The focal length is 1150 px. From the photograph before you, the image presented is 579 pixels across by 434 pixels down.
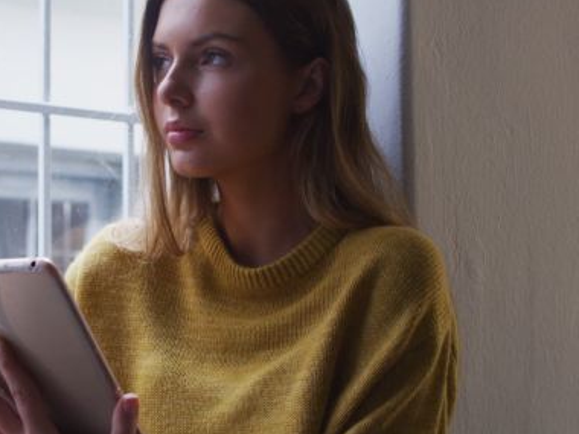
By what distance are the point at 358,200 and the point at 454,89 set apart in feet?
0.82

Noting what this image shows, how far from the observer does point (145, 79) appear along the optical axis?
130cm

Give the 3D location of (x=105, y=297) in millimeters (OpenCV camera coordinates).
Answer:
(-207, 91, 1285)

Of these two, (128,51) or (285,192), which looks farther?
(128,51)

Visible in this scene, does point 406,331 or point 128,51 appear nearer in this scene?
point 406,331

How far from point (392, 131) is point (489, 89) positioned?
155 millimetres

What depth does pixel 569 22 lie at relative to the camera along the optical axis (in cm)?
154

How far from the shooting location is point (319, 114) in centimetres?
131

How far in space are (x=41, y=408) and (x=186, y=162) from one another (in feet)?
1.15

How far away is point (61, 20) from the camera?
5.01 ft

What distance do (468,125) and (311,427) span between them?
49cm

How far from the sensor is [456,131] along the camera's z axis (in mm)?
1416

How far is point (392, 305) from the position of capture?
1138mm

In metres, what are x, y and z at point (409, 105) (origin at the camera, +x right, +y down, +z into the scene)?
(0.14, -0.13, 1.38)

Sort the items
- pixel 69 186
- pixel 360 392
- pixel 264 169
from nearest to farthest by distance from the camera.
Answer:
pixel 360 392 → pixel 264 169 → pixel 69 186

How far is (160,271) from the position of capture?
50.8 inches

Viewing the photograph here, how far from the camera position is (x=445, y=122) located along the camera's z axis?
55.4 inches

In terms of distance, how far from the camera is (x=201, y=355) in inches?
47.8

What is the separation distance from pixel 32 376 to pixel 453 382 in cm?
45

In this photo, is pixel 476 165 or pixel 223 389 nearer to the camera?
pixel 223 389

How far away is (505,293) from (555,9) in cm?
38

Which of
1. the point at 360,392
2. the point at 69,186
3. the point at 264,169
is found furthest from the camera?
the point at 69,186

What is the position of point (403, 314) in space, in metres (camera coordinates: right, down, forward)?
(0.11, 0.10, 1.13)
